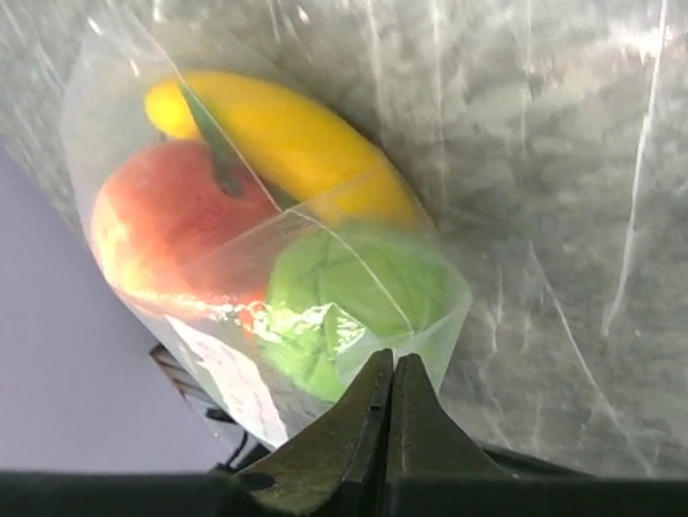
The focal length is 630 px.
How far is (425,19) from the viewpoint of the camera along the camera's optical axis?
211mm

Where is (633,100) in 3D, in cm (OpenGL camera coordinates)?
(8.5, 4.6, -17.6)

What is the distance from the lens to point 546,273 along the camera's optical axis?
243 mm

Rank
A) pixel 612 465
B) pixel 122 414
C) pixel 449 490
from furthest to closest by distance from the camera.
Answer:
pixel 122 414 > pixel 612 465 > pixel 449 490

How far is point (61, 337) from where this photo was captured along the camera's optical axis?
0.720 metres

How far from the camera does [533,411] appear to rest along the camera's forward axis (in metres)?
0.310

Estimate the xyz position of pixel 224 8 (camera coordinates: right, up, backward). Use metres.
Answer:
(-0.051, 0.108, -0.282)

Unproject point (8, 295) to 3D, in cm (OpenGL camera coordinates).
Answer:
(-34.7, -4.0, -68.8)

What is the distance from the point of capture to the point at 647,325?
223mm

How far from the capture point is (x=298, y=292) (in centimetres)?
20.6

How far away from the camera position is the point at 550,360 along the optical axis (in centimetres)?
27.5

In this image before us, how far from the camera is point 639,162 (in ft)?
0.609

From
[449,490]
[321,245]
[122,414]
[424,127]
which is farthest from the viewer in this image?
[122,414]

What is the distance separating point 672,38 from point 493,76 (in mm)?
60

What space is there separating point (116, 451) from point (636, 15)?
0.755 metres

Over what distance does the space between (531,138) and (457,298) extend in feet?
0.201

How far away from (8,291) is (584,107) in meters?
0.658

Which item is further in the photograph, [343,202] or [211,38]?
[211,38]

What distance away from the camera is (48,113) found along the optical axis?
51.1cm

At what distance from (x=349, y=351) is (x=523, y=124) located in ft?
0.316

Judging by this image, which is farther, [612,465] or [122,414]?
[122,414]

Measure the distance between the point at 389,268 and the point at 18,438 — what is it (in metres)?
0.640

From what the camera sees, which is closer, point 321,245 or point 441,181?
point 321,245
